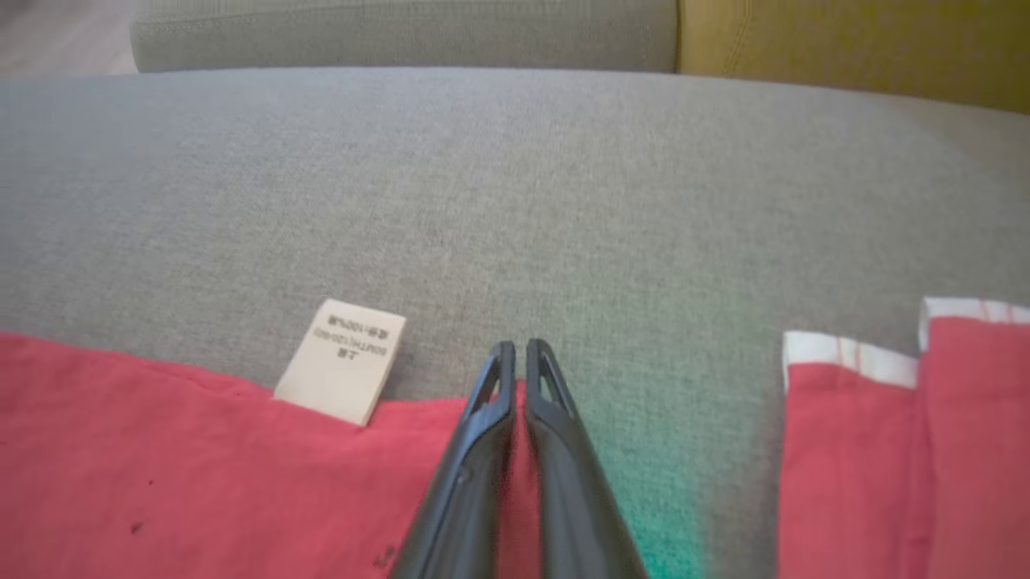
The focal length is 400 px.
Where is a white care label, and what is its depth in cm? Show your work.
Pixel: (342, 359)
Edge pixels: (322, 413), (357, 306)
Size in pixels = sqrt((357 - 322)**2 + (413 - 306)**2) = 113 px
Real size ~ 3.2 cm
Distance = focal length * real size / size in pixels = 400 * 3.2 / 113 = 11.3 cm
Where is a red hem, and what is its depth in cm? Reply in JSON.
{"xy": [202, 450], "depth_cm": 10.3}
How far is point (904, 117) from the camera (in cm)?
18.5
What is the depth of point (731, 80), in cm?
20.2
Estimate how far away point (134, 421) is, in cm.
10.9
